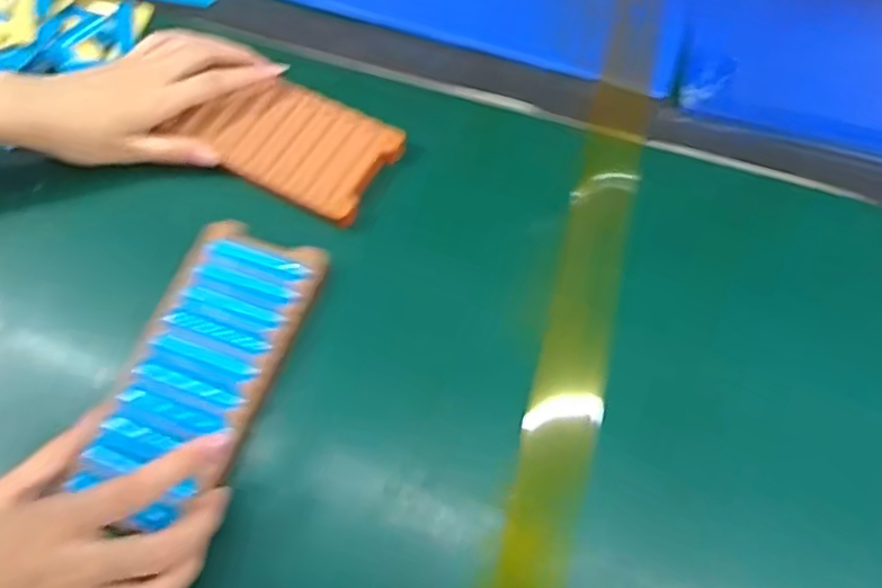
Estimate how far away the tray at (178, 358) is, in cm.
40.9
